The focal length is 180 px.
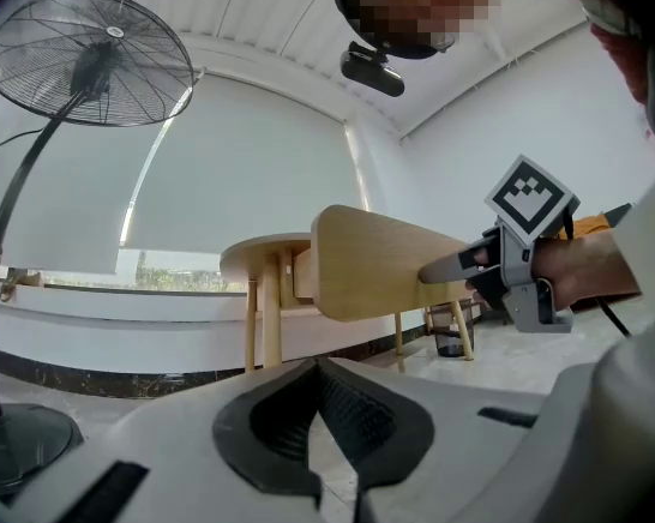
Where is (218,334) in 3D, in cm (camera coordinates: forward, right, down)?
(58.1, -40.6, 27.4)

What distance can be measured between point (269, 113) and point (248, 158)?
71.6cm

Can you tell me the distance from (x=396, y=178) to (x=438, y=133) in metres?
1.214

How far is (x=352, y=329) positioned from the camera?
3.128 ft

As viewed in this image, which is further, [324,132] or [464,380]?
[324,132]

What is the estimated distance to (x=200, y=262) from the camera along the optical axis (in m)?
0.801

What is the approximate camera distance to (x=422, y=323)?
142.3 cm

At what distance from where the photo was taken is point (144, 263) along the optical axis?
63.4 cm

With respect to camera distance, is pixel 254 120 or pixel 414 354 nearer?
pixel 414 354

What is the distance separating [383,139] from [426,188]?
2.887 ft

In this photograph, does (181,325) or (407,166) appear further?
(407,166)

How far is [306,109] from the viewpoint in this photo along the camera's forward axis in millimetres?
1734

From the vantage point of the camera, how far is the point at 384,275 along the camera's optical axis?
0.632ft

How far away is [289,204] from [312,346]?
91.9cm

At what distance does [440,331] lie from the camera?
2.760 ft

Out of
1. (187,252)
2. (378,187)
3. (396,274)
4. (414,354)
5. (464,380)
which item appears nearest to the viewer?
(396,274)

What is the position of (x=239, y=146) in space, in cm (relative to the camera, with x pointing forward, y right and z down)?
(109.5, -61.8, -83.7)

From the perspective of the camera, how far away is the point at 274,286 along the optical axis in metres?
0.326

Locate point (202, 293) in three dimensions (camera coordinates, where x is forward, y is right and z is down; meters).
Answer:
(0.800, -0.645, 0.162)

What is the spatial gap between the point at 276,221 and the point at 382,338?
100.5cm

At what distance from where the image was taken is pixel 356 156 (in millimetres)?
1913

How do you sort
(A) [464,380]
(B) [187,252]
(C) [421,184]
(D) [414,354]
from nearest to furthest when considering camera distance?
(A) [464,380], (B) [187,252], (D) [414,354], (C) [421,184]

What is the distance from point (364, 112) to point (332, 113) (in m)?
0.462
